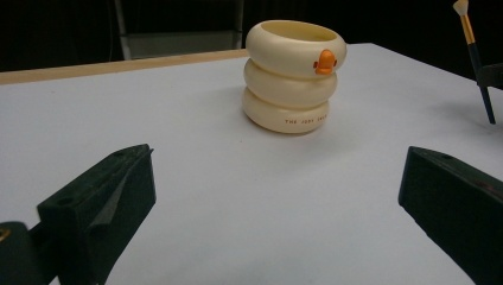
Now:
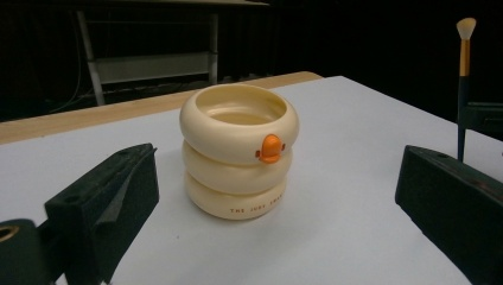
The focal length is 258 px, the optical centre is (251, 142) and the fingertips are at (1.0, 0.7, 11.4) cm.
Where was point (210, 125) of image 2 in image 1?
[276, 40]
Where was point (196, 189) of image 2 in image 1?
[255, 105]
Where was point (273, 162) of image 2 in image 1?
[325, 77]
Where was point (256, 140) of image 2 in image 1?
[314, 53]
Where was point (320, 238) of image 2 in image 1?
[359, 151]
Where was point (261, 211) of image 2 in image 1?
[309, 127]
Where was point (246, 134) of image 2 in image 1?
[305, 49]
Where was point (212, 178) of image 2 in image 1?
[272, 91]
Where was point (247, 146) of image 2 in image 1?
[306, 58]
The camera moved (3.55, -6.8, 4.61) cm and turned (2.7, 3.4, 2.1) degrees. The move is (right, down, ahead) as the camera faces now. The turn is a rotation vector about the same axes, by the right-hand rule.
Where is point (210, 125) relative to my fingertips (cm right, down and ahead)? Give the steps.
Match in image 1: (276, 40)
Lens distortion: small
Without the rotation = (276, 40) rotated by (-2.7, -3.4, -2.1) degrees = (257, 54)
Disparity in y = 54 − 125 = -71 px
Pixels from centre = 54 − 142 = -88 px
Depth = (focal length × move down − pixels from centre × move ahead) ÷ disparity = (258 × (-6.8) − (-88) × 4.61) ÷ (-71) = (-1754.4 − (-405.68)) ÷ (-71) = -1348.72 ÷ (-71) = 19.0 cm
Right of the camera = (x − centre x) × depth ÷ focal length = (210 − 251) × 19.0 ÷ 258 = -3.0 cm
Down from the camera = (y − centre y) × depth ÷ focal length = (125 − 142) × 19.0 ÷ 258 = -1.3 cm
From the fingertips = (right, down, depth) − fingertips = (-3.0, -1.3, 19.0) − (1.0, 0.7, 11.4) = (-4.0, -2.0, 7.6) cm
If I closed now, would that point be between the fingertips? no
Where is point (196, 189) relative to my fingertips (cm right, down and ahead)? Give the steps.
Match in image 1: (255, 105)
Lens distortion: small
Without the rotation = (255, 105) rotated by (-2.7, -3.4, -2.1) degrees = (239, 117)
Disparity in y = 117 − 189 = -72 px
Pixels from centre = 117 − 142 = -25 px
Depth = (focal length × move down − pixels from centre × move ahead) ÷ disparity = (258 × (-6.8) − (-25) × 4.61) ÷ (-72) = (-1754.4 − (-115.25)) ÷ (-72) = -1639.15 ÷ (-72) = 22.8 cm
Right of the camera = (x − centre x) × depth ÷ focal length = (196 − 251) × 22.8 ÷ 258 = -4.9 cm
Down from the camera = (y − centre y) × depth ÷ focal length = (189 − 142) × 22.8 ÷ 258 = 4.2 cm
From the fingertips = (right, down, depth) − fingertips = (-4.9, 4.2, 22.8) − (1.0, 0.7, 11.4) = (-5.9, 3.5, 11.4) cm
If I closed now, would that point be between the fingertips? no
